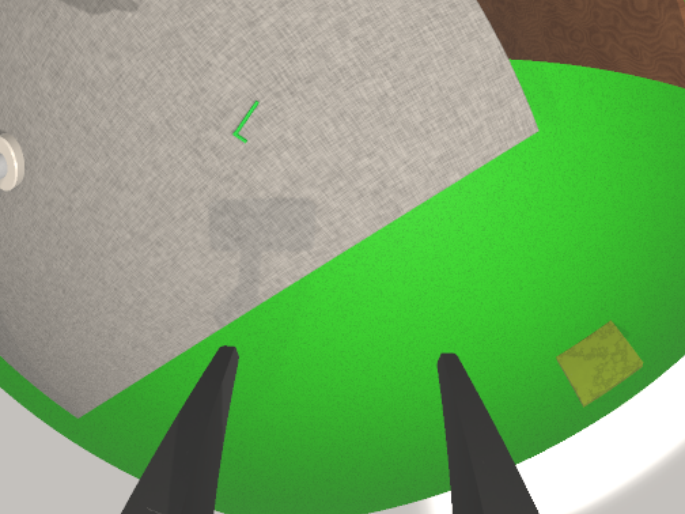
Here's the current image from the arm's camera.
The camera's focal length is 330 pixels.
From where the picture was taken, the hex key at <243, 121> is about 32.9 cm away.
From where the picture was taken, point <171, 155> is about 34.6 cm away.
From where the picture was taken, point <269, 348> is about 165.7 cm away.
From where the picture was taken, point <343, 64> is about 30.6 cm away.
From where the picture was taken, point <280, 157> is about 35.8 cm away.
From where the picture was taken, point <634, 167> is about 116.8 cm away.
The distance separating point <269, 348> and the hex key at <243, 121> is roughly 149.5 cm.
